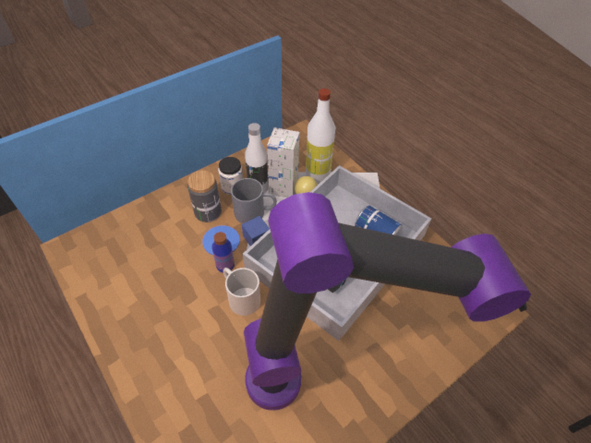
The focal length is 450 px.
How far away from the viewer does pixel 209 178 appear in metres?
1.175

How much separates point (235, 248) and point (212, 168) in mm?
314

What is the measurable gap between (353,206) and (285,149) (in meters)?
0.273

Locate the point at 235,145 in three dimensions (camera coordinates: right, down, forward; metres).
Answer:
(-0.217, -0.278, 1.650)

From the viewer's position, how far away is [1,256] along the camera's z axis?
2.254 metres

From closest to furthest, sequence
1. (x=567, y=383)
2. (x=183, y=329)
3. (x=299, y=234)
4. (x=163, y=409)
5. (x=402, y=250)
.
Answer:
1. (x=299, y=234)
2. (x=402, y=250)
3. (x=163, y=409)
4. (x=183, y=329)
5. (x=567, y=383)

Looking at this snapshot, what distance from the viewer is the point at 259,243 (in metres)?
1.136

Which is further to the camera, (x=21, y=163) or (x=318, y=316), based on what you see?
(x=21, y=163)

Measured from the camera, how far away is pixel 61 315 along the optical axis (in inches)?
81.28

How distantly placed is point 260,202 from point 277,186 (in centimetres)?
9.8

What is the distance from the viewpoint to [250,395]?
37.12 inches

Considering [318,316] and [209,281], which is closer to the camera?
[318,316]

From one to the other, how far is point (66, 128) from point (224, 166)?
0.427m

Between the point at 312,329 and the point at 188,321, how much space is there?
29.4 cm

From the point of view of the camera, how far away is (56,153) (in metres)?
1.237

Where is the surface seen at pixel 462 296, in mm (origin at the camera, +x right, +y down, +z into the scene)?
(243, 110, 661)

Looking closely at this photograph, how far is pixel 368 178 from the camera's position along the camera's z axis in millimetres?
1374

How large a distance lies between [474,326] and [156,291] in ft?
2.550

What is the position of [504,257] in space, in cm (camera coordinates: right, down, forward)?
(30.5, 5.3, 66.1)

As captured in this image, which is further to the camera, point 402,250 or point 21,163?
point 21,163

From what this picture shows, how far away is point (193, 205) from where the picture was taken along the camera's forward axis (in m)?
1.214

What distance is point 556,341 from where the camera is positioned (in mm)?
2029

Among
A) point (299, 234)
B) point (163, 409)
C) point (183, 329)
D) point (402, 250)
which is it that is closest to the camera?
point (299, 234)
